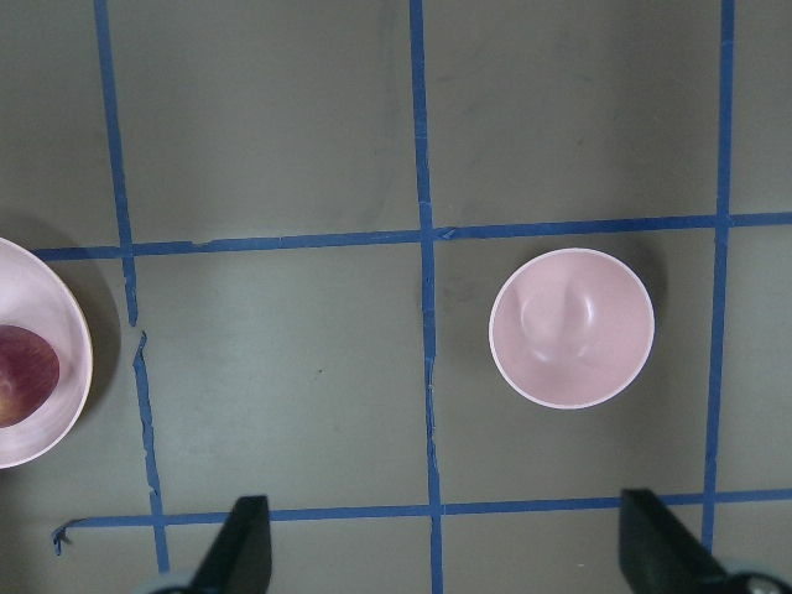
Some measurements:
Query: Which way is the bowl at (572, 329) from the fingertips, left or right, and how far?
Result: 126 millimeters to the right.
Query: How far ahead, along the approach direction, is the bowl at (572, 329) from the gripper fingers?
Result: 307 millimeters.
